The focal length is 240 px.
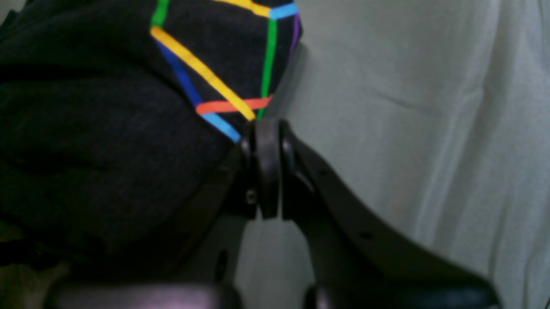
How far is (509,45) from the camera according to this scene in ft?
0.556

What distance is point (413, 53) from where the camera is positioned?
0.171 meters

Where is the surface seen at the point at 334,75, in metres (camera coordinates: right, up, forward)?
(0.043, 0.058, 0.172)

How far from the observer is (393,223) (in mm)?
164

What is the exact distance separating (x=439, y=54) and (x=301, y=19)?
0.341 ft

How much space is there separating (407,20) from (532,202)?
0.157 metres

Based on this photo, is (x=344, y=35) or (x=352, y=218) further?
(x=344, y=35)

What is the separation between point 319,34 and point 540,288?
237mm

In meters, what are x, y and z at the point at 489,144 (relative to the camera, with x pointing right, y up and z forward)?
(0.152, 0.007, 0.165)

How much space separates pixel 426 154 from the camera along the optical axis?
166mm

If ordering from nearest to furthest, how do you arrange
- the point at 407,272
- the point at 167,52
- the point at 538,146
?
1. the point at 407,272
2. the point at 167,52
3. the point at 538,146

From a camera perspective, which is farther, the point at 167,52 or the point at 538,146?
the point at 538,146

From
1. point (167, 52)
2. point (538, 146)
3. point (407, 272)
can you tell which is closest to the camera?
point (407, 272)

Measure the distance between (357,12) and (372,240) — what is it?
0.579ft

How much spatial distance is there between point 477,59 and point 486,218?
0.374ft

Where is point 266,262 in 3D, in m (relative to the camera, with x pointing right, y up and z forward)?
(-0.006, -0.077, 0.168)

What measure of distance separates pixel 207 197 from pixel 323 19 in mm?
163

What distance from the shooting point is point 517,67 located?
168 mm

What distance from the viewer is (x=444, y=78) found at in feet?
0.555

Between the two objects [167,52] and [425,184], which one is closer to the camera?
[167,52]

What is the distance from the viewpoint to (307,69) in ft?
0.567

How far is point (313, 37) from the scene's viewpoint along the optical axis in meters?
0.174

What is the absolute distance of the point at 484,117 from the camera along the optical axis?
0.167 meters
